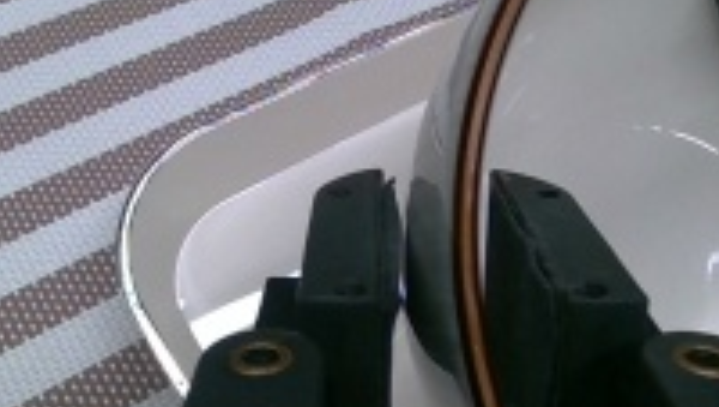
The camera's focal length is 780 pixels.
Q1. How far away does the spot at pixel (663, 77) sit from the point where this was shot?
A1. 13.2 centimeters

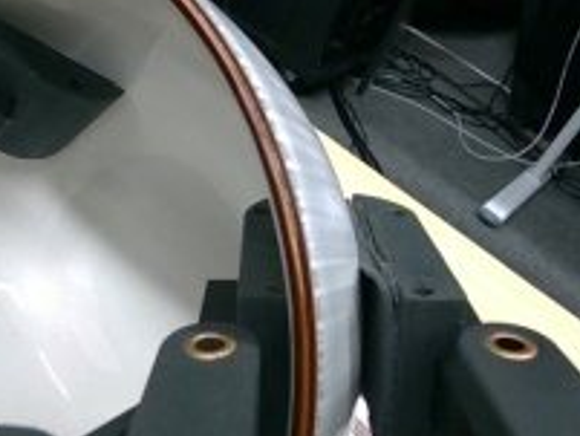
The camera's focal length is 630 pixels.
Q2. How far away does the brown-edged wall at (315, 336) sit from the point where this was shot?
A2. 7.0 centimeters

